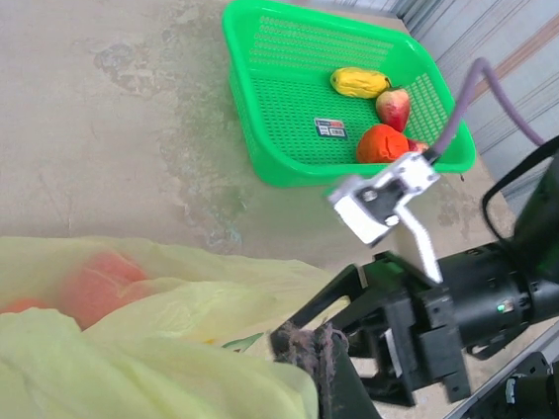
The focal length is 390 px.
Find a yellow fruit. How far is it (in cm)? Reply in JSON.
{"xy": [350, 81], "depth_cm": 61.6}
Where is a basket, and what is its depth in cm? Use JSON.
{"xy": [287, 48], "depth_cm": 56.4}
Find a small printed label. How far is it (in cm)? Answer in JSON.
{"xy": [328, 127], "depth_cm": 59.7}
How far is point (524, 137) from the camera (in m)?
0.77
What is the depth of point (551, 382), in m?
0.49
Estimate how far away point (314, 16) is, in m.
0.54
